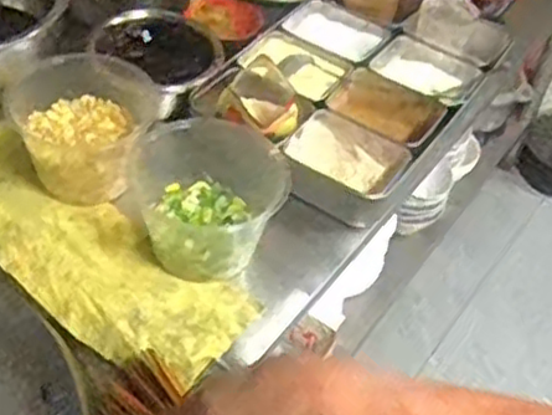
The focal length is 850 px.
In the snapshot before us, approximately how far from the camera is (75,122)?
1028 millimetres

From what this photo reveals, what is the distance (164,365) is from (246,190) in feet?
0.81

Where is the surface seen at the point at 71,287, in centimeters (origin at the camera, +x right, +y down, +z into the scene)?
(-21.8, 8.5, 89.6)

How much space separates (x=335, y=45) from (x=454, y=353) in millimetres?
940

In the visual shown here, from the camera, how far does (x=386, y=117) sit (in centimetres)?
107.5

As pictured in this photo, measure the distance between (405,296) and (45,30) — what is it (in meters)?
1.00

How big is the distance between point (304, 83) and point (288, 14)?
0.20 metres

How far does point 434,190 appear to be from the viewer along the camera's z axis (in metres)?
1.73

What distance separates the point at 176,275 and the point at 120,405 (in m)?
0.17

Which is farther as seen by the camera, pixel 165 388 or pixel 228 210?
pixel 228 210

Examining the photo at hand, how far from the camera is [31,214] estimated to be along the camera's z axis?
959 millimetres

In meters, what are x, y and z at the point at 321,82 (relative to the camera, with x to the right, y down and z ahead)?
(0.060, -0.164, 1.123)

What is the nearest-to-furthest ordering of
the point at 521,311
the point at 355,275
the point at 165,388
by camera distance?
1. the point at 165,388
2. the point at 355,275
3. the point at 521,311

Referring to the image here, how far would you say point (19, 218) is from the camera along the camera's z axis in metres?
0.95

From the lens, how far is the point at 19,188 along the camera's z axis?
99.0 centimetres

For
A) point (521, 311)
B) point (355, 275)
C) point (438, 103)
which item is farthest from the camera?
point (521, 311)

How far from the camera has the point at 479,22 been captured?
1.21 metres

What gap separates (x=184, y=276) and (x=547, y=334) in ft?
3.96

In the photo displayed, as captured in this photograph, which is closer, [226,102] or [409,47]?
[226,102]

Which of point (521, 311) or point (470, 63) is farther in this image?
point (521, 311)

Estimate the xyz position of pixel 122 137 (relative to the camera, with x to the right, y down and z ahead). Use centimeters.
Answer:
(-18.1, -8.2, 98.9)

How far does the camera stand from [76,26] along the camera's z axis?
106.3cm

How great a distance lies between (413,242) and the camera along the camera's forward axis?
1795 mm
